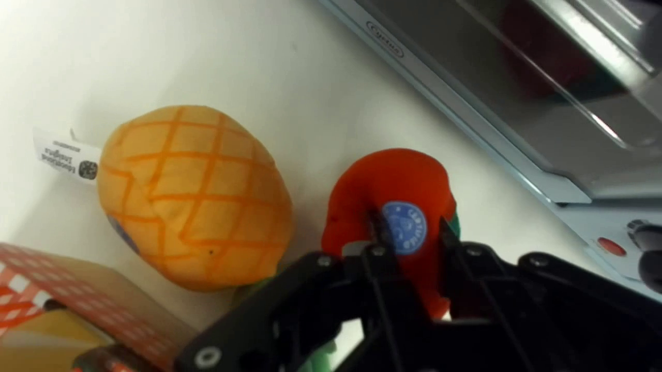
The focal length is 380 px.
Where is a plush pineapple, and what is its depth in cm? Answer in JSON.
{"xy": [193, 196], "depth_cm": 16.0}
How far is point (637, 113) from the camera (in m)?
0.133
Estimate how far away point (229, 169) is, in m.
0.172
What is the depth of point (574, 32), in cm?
12.8
